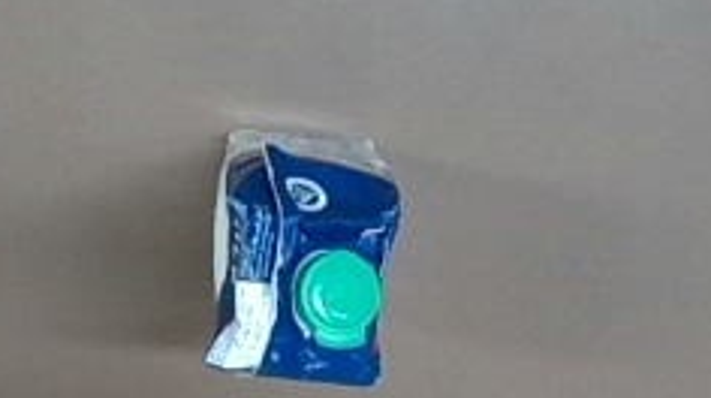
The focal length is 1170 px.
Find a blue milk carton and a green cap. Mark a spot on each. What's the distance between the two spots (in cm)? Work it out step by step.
Blue milk carton: at (308, 203), depth ≈ 43.9 cm
Green cap: at (335, 287), depth ≈ 42.8 cm
Gap across the image ≈ 3.3 cm
Depth gap = 43.9 − 42.8 = 1.1 cm
Distance = √(gap across the image² + depth gap²) = √(3.3² + 1.1²) = 3.5 cm
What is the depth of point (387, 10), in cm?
59.9
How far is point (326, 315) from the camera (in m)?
0.427
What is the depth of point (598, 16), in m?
0.604
